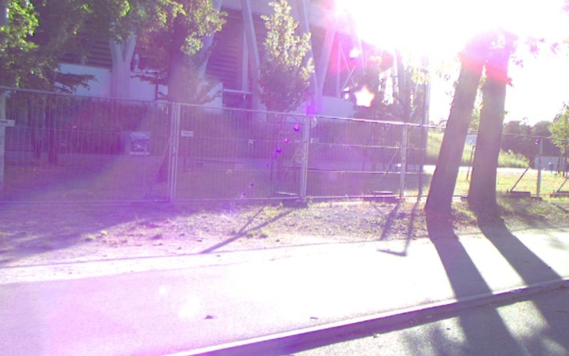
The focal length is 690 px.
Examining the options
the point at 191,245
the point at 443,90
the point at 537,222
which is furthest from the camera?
the point at 537,222

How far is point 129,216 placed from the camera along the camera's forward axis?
11.1 m

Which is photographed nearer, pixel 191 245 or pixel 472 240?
pixel 191 245

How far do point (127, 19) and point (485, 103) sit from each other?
8434mm

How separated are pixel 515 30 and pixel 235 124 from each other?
4641 cm

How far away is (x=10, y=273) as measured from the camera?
6.54m

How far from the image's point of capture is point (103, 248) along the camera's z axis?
8.24m

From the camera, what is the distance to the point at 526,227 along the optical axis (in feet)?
44.0

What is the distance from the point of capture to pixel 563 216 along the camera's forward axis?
15716 millimetres

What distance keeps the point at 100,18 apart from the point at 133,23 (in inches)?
42.7

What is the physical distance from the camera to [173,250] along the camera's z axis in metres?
8.40

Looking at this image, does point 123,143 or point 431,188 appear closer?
point 431,188

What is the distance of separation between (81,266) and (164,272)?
89cm

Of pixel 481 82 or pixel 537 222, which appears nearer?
pixel 537 222

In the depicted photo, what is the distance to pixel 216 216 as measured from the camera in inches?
475

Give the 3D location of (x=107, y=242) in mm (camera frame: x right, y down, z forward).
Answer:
(-2257, 785, 8663)

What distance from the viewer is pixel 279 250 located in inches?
349

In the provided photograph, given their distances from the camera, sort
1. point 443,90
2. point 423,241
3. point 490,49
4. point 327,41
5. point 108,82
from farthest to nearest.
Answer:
point 327,41 → point 108,82 → point 490,49 → point 443,90 → point 423,241

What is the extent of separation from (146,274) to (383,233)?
5.28 meters

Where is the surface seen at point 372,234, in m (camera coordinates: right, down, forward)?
(1.37, 0.87, 10.98)

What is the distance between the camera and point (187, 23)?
63.1 feet

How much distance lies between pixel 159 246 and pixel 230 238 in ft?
4.29

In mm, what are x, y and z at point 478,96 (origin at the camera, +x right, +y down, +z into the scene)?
(3742, -1520, 13538)
